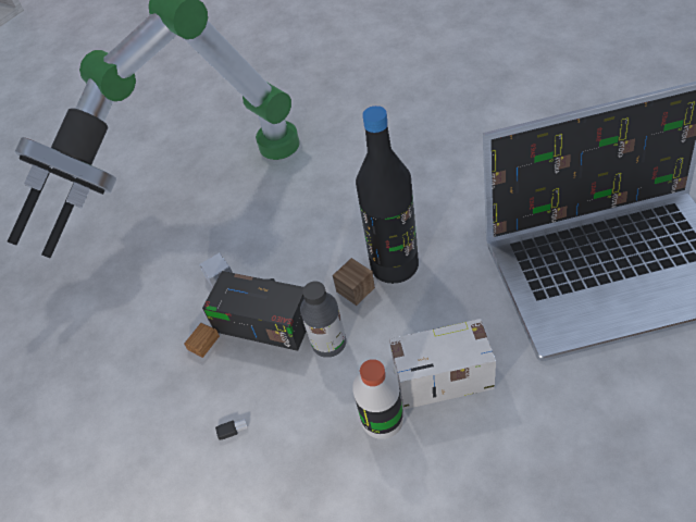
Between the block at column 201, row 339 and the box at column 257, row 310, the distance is 0.104 m.
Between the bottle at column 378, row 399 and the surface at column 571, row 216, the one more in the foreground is the bottle at column 378, row 399.
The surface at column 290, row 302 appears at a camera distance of 0.995 m.
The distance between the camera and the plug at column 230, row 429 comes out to 0.946 m.
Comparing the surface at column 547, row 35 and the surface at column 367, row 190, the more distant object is the surface at column 547, row 35.
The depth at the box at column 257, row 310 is 0.994 m.
